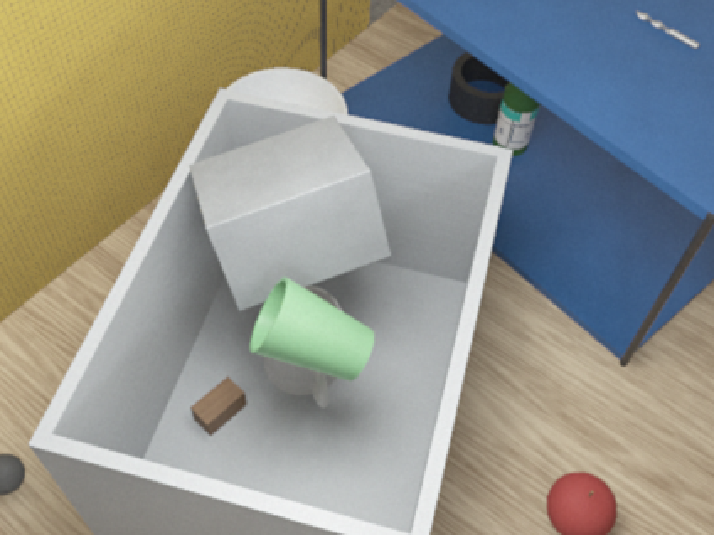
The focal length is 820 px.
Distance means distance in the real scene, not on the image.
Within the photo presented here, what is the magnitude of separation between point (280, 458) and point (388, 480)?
111mm

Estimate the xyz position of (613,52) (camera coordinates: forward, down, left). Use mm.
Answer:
(819, -214, -256)

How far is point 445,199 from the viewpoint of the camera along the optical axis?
2.822ft

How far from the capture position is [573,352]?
92.1 centimetres

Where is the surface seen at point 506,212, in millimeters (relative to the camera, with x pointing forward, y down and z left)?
(1020, -68, -185)

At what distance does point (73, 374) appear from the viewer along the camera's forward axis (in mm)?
643

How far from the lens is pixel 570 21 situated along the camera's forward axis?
2.776ft

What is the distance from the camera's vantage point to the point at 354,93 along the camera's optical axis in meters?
1.14

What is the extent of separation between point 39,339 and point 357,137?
1.379 ft

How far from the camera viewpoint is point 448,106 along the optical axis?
1.12 meters

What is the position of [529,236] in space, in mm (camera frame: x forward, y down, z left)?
(999, -38, -210)

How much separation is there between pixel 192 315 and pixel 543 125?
54.3cm

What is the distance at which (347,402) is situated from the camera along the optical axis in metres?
0.87

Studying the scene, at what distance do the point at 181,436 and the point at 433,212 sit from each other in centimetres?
35.3

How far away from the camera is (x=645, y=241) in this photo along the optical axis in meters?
1.00

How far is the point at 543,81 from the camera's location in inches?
31.17
